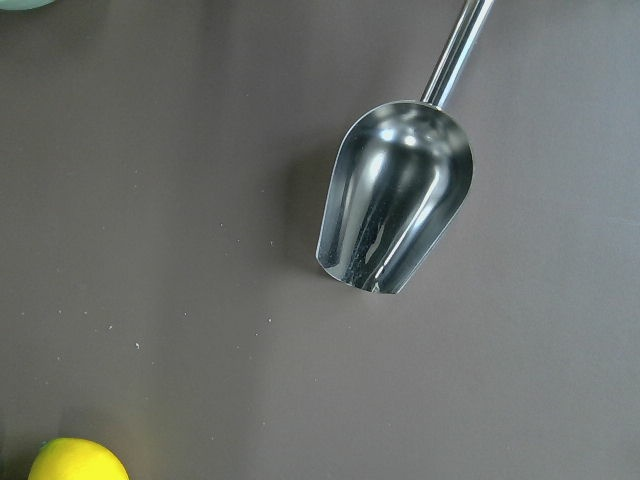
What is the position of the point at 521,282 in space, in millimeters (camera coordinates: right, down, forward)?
(160, 35, 369)

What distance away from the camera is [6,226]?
1.270 feet

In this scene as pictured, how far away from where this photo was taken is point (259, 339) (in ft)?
1.251

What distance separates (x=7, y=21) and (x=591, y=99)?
1.560 feet

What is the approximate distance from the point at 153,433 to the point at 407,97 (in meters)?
0.347

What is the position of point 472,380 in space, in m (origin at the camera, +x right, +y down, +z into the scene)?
(0.122, 0.115, 0.374)

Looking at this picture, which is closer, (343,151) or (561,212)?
(343,151)

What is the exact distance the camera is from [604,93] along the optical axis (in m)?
0.359

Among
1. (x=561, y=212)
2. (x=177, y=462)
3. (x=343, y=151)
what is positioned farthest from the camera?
(x=177, y=462)

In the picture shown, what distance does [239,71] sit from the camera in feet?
1.220

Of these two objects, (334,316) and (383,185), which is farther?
(334,316)

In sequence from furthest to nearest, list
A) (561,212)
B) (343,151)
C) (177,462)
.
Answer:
(177,462), (561,212), (343,151)

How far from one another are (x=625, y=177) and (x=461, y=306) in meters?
0.162

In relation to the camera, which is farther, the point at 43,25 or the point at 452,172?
the point at 43,25

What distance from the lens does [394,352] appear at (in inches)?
14.82

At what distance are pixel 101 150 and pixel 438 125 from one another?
269 millimetres

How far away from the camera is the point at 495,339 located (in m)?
0.372

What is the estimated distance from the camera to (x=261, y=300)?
380mm

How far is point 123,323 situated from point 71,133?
0.534 feet

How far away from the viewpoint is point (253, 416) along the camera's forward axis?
0.384m

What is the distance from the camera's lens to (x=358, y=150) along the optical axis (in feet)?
1.117

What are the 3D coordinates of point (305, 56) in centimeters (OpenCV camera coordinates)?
(-1.3, -14.5, 36.9)

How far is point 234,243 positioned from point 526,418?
276mm
